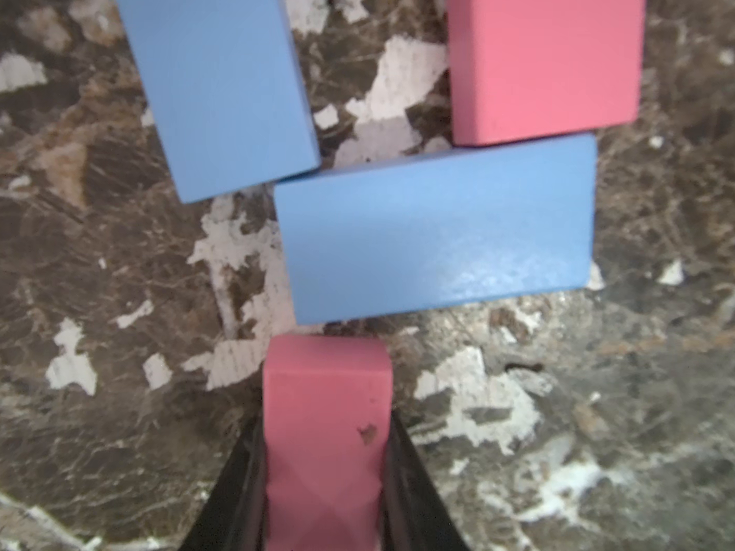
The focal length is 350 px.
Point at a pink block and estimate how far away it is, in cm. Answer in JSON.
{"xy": [327, 377], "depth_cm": 7.9}
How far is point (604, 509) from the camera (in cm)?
9.8
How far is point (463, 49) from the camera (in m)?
0.063
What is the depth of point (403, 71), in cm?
7.4
